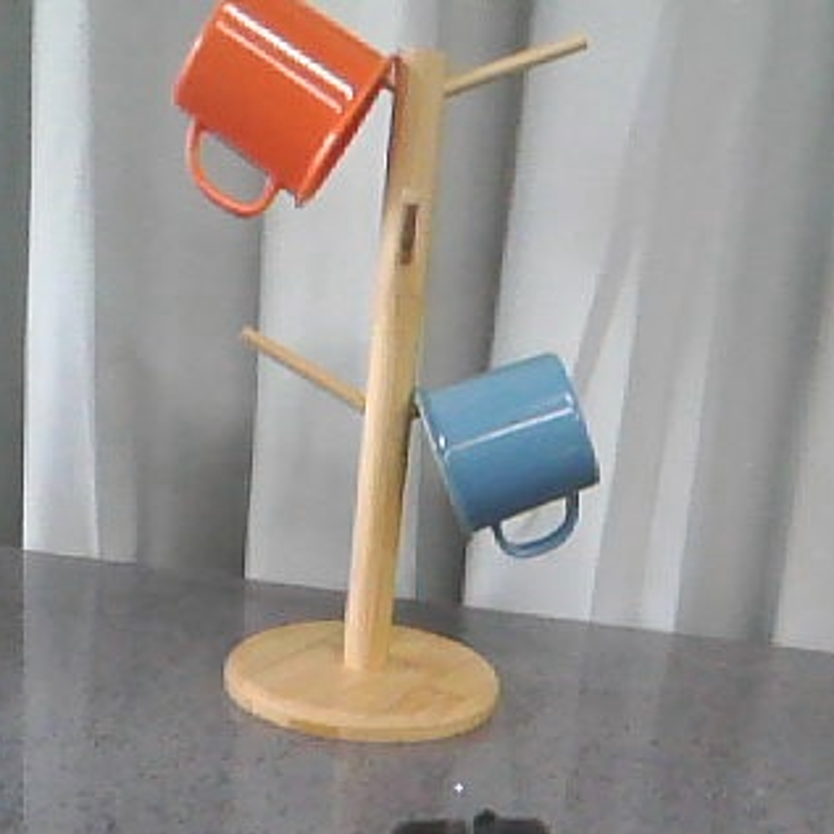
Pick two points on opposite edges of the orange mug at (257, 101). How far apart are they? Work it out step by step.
Actual span ~ 7.1 cm
Edge pixels: (187, 59), (341, 151)
Span in the image = sqrt((341 - 187)**2 + (151 - 59)**2) = 179 px
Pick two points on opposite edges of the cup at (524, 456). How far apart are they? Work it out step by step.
Actual span ~ 6.7 cm
Edge pixels: (444, 484), (587, 436)
Span in the image = sqrt((587 - 444)**2 + (484 - 436)**2) = 151 px
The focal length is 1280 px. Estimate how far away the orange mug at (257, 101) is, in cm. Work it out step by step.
Distance from the camera = focal length * actual span / span in the image = 1280 * 7.1 / 179 = 50.8 cm
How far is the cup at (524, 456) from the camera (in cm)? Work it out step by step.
Distance from the camera = focal length * actual span / span in the image = 1280 * 6.7 / 151 = 56.8 cm
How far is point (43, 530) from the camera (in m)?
0.785
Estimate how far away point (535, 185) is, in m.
0.692
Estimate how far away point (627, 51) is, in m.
0.659
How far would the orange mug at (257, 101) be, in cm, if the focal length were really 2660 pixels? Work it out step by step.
Distance from the camera = focal length * actual span / span in the image = 2660 * 7.1 / 179 = 105.5 cm
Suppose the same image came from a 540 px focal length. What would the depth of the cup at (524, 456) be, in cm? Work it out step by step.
Distance from the camera = focal length * actual span / span in the image = 540 * 6.7 / 151 = 24.0 cm
